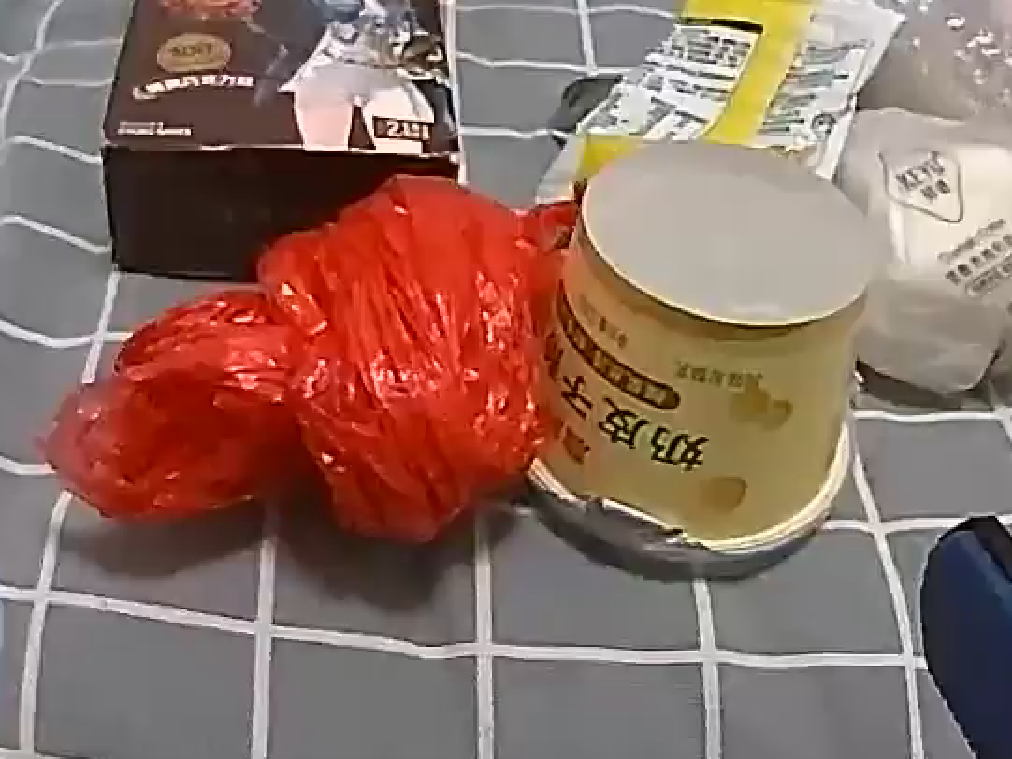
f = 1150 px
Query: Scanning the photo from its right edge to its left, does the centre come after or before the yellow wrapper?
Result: after
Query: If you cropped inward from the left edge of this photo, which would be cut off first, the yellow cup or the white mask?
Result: the yellow cup
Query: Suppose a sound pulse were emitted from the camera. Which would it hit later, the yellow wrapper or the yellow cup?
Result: the yellow wrapper
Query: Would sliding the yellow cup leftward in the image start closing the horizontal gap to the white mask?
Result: no
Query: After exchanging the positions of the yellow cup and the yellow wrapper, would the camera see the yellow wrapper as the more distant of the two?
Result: no
